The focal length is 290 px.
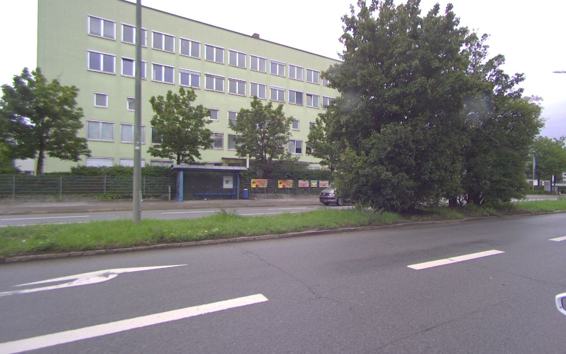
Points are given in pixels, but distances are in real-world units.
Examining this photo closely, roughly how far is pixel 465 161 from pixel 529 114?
3.90 metres

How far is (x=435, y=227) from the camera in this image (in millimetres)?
9335

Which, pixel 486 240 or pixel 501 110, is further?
pixel 501 110

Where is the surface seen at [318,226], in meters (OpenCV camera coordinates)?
(0.99, 1.33, 8.24)

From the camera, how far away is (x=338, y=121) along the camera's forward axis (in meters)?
11.5

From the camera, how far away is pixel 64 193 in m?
19.5

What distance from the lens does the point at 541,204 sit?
51.2 feet

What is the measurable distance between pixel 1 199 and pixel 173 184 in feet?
32.7

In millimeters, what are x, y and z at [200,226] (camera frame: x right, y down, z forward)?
(-1970, 1134, 7018)

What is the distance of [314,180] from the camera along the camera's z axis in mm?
29859

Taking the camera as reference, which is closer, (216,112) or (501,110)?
(501,110)

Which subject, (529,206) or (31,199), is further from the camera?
(31,199)

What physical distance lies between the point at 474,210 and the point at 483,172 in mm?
1608

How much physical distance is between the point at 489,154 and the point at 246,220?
1174 cm

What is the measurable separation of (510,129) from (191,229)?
14158mm

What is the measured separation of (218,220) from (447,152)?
28.3ft

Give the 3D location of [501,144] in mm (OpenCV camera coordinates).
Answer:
(9745, -1373, 13053)

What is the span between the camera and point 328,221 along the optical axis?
8527 mm

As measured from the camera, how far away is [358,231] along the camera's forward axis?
27.7ft

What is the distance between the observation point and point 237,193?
2432 cm

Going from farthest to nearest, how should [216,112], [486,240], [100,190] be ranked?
[216,112]
[100,190]
[486,240]

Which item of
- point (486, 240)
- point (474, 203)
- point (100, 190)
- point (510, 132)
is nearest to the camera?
point (486, 240)

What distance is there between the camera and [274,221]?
26.8 feet
